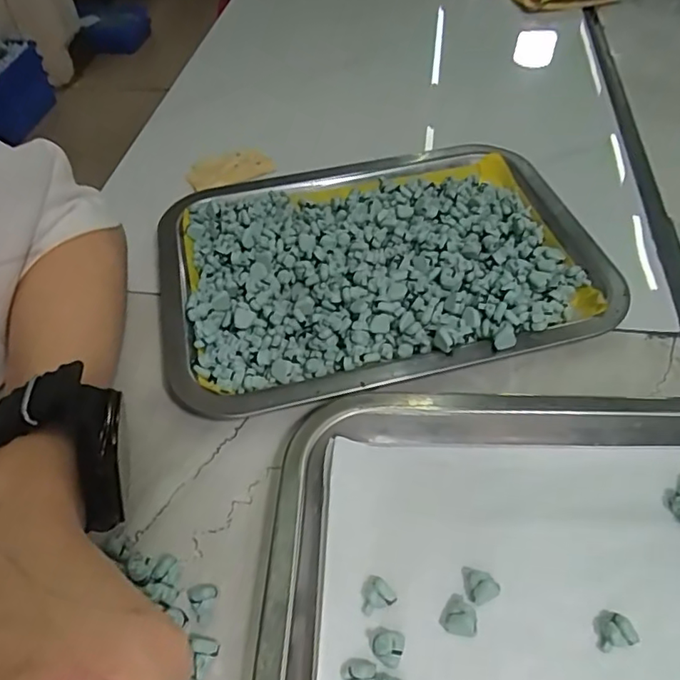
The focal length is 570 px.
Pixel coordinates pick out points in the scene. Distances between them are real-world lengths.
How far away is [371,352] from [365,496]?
3.29 inches

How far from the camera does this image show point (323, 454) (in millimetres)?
275

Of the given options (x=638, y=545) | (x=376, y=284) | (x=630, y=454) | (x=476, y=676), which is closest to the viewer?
(x=476, y=676)

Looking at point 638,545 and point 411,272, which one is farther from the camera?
point 411,272

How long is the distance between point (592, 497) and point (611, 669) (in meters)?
0.072

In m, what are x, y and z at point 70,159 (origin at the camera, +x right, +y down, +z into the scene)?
(-0.153, -0.103, 0.327)

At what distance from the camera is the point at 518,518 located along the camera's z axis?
26.1cm

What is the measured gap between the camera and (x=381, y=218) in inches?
14.83

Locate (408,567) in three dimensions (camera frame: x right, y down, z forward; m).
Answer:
(0.030, 0.099, 0.247)

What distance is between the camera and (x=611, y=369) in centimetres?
32.3

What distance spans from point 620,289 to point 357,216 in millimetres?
169

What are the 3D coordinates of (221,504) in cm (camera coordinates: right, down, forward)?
(-5.7, 7.9, 27.4)

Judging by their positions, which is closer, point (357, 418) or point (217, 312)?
point (357, 418)

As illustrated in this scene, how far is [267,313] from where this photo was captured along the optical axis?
33.6cm

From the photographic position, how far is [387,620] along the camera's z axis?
0.233 m

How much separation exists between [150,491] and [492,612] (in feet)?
0.545

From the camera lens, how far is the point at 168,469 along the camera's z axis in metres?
0.287

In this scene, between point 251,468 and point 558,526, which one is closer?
point 558,526

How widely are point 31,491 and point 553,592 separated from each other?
0.680 feet

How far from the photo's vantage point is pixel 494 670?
222 mm

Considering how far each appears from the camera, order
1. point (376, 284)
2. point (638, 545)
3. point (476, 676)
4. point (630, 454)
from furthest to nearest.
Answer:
point (376, 284), point (630, 454), point (638, 545), point (476, 676)

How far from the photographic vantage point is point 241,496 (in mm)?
276

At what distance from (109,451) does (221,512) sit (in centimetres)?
8.0
